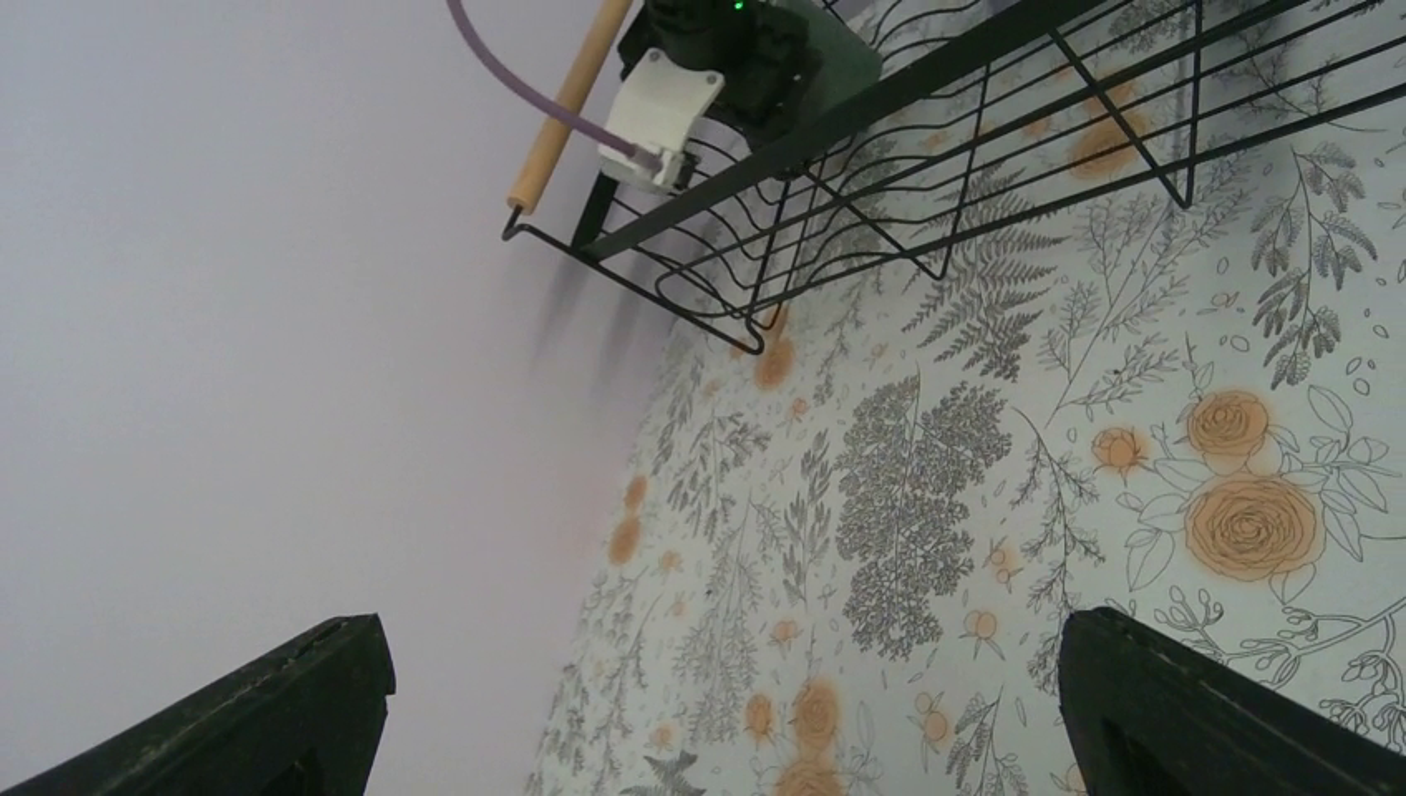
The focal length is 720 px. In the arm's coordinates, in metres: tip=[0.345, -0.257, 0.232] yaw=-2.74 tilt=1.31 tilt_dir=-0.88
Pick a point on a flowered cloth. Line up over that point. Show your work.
Flowered cloth: at (929, 498)
Going straight down, the gripper lands: below the picture
Offset right in the picture ≈ -0.081 m
Offset up in the picture ≈ 0.167 m
Picture right, in the arm's axes = (cos(yaw), sin(yaw)) = (cos(-2.74), sin(-2.74)) = (-0.920, -0.391)
Picture up, in the arm's axes = (-sin(yaw), cos(yaw)) = (0.391, -0.920)
Move = offset right * picture right + offset up * picture up = -0.081 * (-0.920, -0.391) + 0.167 * (0.391, -0.920) = (0.140, -0.122) m
New position = tip + move = (0.345, -0.257) + (0.140, -0.122) = (0.485, -0.379) m
Distance to move = sqrt(0.140^2 + (-0.122)^2) = 0.186 m
Lined up already (within 0.02 m)? 0.186 >= 0.02, so no
